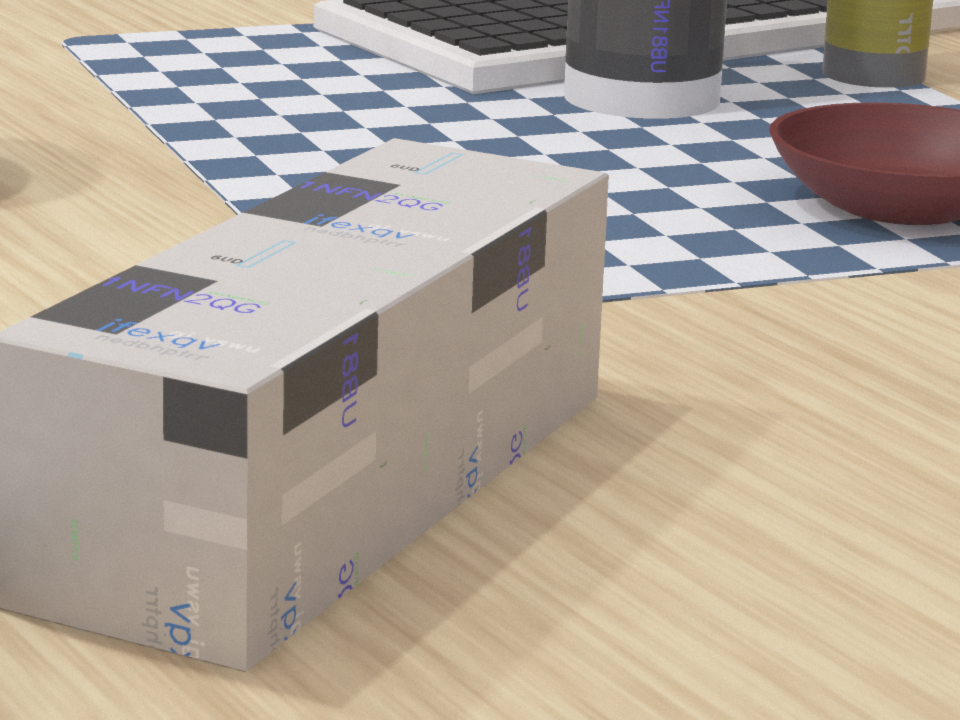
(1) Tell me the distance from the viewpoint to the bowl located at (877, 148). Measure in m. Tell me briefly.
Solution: Somewhere near 1.013 m.
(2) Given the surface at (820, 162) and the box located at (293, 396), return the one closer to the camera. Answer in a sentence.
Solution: That's the box located at (293, 396).
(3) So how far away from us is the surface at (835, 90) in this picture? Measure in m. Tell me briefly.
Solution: Roughly 1.143 m.
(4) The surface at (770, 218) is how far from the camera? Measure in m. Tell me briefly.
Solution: Around 0.962 m.
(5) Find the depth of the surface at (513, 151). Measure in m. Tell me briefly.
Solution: 1.034 m, roughly.
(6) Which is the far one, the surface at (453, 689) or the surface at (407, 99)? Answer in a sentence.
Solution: The farther one is the surface at (407, 99).
